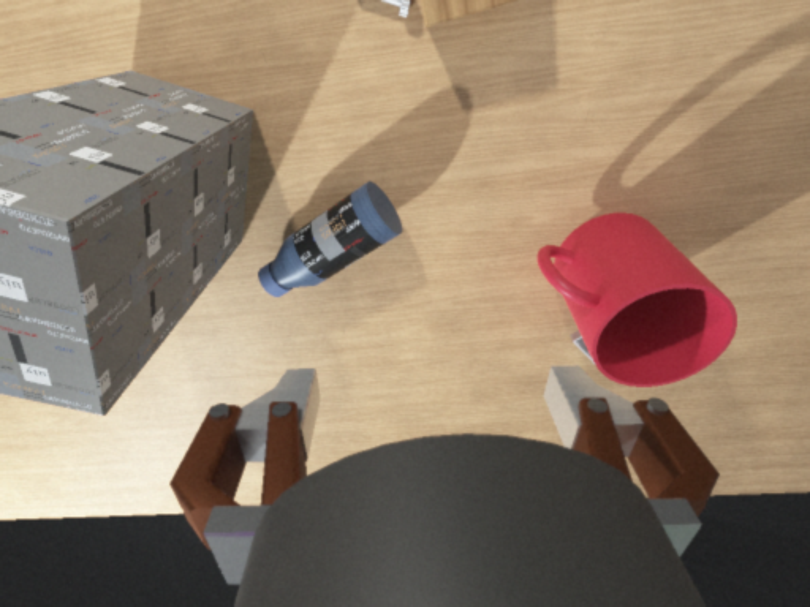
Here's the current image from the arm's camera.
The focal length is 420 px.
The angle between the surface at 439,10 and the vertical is 90°.
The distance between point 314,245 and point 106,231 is 160 millimeters.
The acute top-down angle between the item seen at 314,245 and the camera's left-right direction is 35°.
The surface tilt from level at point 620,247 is 90°.
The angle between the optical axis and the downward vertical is 36°.
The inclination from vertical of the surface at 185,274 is 0°.
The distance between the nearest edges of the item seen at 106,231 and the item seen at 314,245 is 25 millimeters.
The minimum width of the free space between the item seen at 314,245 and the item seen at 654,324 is 105 millimeters.
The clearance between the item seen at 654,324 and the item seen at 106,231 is 231 millimeters.
